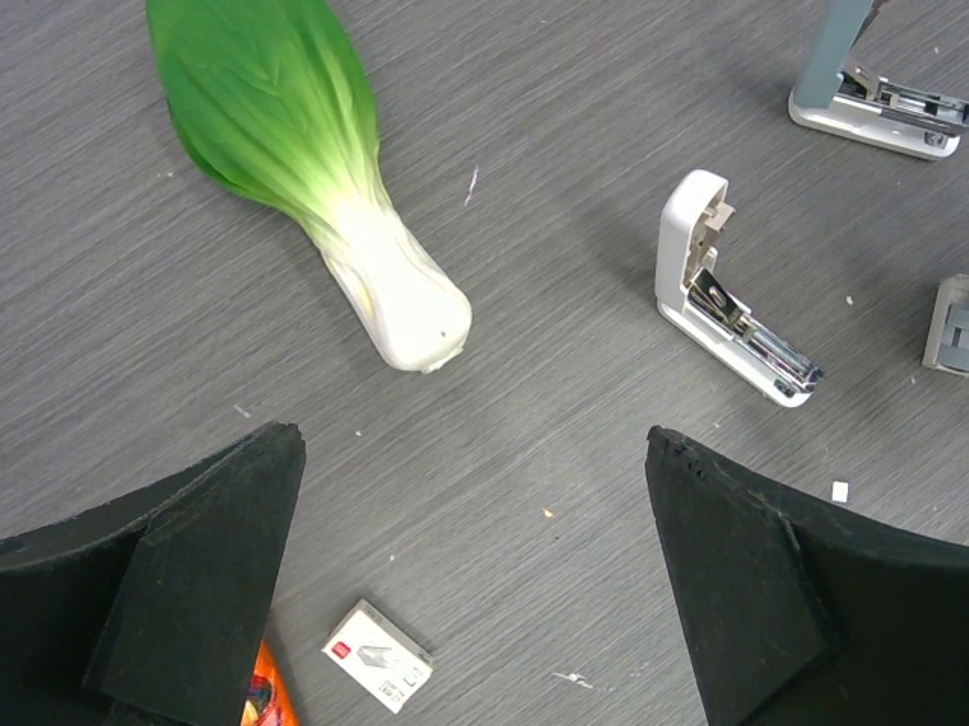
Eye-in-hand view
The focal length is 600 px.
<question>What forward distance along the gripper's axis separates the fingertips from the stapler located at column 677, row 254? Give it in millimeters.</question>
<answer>132 millimeters</answer>
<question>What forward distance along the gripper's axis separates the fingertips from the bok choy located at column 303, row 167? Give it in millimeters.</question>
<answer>177 millimeters</answer>
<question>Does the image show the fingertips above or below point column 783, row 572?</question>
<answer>Above</answer>
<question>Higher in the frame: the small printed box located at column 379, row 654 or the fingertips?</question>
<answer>The fingertips</answer>
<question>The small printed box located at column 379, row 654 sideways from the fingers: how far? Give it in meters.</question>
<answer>0.054 meters to the left</answer>
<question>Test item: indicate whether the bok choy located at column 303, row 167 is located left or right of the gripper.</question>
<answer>Left</answer>
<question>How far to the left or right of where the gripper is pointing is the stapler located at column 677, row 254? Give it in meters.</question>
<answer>0.093 meters to the right</answer>
